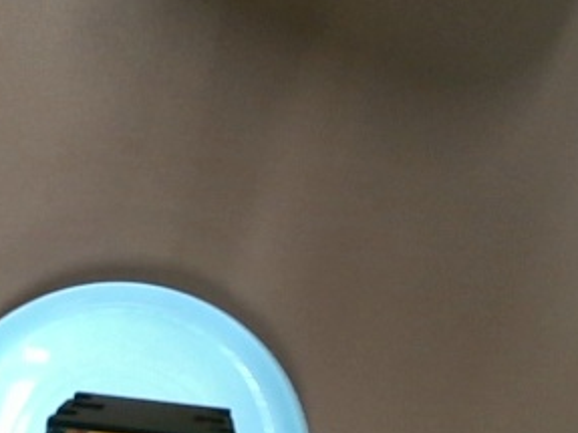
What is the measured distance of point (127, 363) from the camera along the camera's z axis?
372 millimetres

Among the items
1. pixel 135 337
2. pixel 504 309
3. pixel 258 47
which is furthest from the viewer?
pixel 504 309

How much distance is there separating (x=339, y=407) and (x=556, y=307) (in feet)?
0.419

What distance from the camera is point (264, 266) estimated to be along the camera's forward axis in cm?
39.4

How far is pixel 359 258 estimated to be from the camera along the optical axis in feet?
1.331

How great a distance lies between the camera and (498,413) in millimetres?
421

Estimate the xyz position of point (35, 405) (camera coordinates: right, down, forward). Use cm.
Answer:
(-12.2, 9.1, 36.0)

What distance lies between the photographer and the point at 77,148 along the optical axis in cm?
37.4

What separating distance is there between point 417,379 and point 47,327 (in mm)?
191

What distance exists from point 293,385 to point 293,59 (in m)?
0.164

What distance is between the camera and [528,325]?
1.397ft

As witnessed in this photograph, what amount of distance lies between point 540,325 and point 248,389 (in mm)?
160

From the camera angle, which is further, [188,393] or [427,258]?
[427,258]

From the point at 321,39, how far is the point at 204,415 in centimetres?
28.8

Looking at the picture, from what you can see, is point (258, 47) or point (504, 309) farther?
point (504, 309)

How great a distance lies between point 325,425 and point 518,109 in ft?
0.629

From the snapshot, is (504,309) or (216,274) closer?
(216,274)

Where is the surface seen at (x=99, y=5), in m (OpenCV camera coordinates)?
(-0.093, -0.103, 0.378)

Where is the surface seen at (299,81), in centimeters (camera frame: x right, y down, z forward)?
(0.4, -6.7, 40.0)

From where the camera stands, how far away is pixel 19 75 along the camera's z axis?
36.9 centimetres

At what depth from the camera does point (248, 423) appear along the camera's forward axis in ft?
1.261

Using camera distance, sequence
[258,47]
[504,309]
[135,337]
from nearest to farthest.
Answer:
1. [135,337]
2. [258,47]
3. [504,309]

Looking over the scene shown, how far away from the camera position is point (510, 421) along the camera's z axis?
0.423 metres
